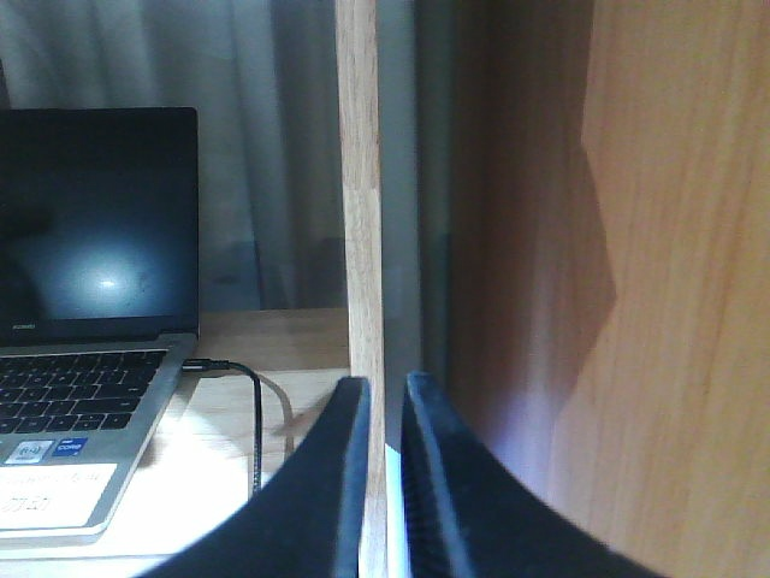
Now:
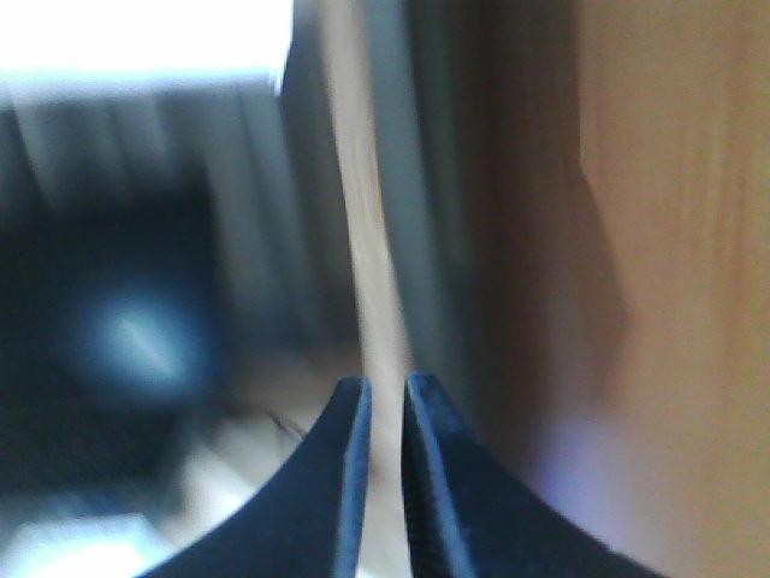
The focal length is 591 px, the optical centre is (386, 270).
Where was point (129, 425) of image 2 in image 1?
[103, 373]
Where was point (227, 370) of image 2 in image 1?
[205, 325]
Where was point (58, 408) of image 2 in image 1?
[30, 352]
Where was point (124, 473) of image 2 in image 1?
[98, 420]
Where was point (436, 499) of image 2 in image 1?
on the gripper
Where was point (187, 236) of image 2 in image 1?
[171, 186]
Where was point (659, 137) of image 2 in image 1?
[665, 118]
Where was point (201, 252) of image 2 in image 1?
[186, 203]
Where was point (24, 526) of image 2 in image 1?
out of view
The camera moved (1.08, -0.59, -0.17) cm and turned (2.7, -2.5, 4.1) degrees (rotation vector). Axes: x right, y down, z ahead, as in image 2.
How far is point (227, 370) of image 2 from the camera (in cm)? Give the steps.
Same point in image 1: (205, 325)
Lens distortion: small
Without the rotation = (205, 325) rotated by (-2.7, 2.5, -4.1) degrees = (237, 364)
Parallax in x = 237 - 227 = 10 px
Pixels from centre = 237 - 386 = -149 px
Depth = (focal length * move right - pixels from centre * move ahead) / parallax = (591 * 1.08 - (-149) * (-0.17)) / 10 = (638.28 - 25.33) / 10 = 612.95 / 10 = 61.3 cm
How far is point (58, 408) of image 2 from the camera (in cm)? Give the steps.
Same point in image 1: (30, 352)
Lens distortion: small
Without the rotation = (30, 352) rotated by (-2.7, 2.5, -4.1) degrees = (69, 402)
Parallax in x = 69 - 58 = 11 px
Pixels from centre = 69 - 386 = -317 px
Depth = (focal length * move right - pixels from centre * move ahead) / parallax = (591 * 1.08 - (-317) * (-0.17)) / 11 = (638.28 - 53.89) / 11 = 584.39 / 11 = 53.1 cm
